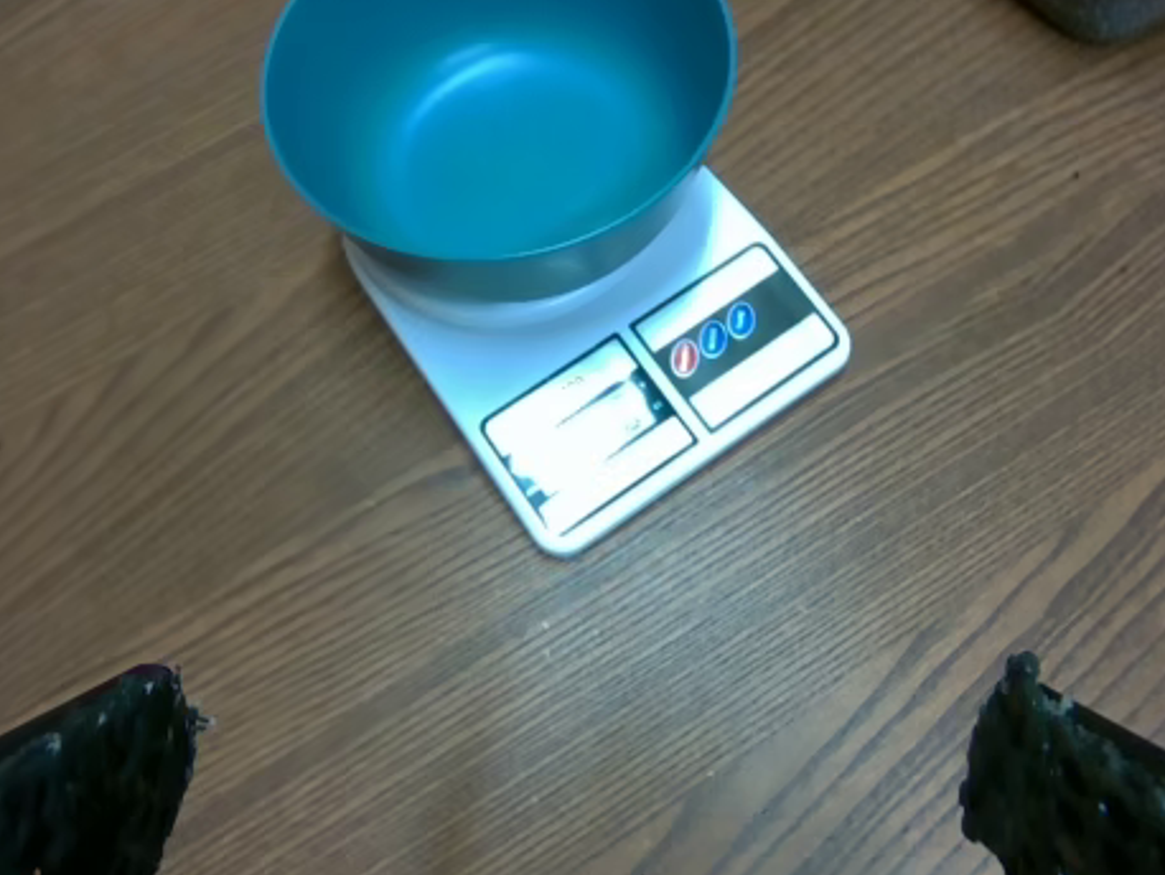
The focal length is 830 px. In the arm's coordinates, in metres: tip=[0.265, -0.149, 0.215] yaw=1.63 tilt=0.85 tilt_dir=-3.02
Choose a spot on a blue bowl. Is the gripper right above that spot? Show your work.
Blue bowl: pixel (497, 92)
Going straight down, the gripper lands at: (624, 748)
Gap right in the image ≈ -0.054 m
Gap up in the image ≈ 0.264 m
Image right, in the arm's axes = (cos(yaw), sin(yaw)) = (cos(1.63), sin(1.63)) = (-0.059, 0.998)
Image up, in the arm's axes = (-sin(yaw), cos(yaw)) = (-0.998, -0.059)
Move = gap right × image right + gap up × image up = -0.054 × (-0.059, 0.998) + 0.264 × (-0.998, -0.059) = (-0.260, -0.069) m
Target = tip + move = (0.265, -0.149) + (-0.260, -0.069) = (0.005, -0.218) m
Distance to move = √((-0.260)² + (-0.069)²) = 0.269 m
Lined up (within 0.02 m)? 0.269 ≥ 0.02, so no
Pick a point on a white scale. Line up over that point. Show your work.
White scale: pixel (604, 382)
Going straight down, the gripper lands at: (624, 748)
Gap right in the image ≈ -0.008 m
Gap up in the image ≈ 0.136 m
Image right, in the arm's axes = (cos(yaw), sin(yaw)) = (cos(1.63), sin(1.63)) = (-0.059, 0.998)
Image up, in the arm's axes = (-sin(yaw), cos(yaw)) = (-0.998, -0.059)
Move = gap right × image right + gap up × image up = -0.008 × (-0.059, 0.998) + 0.136 × (-0.998, -0.059) = (-0.135, -0.016) m
Target = tip + move = (0.265, -0.149) + (-0.135, -0.016) = (0.130, -0.165) m
Distance to move = √((-0.135)² + (-0.016)²) = 0.136 m
Lined up before the move (within 0.02 m)? 0.136 ≥ 0.02, so no
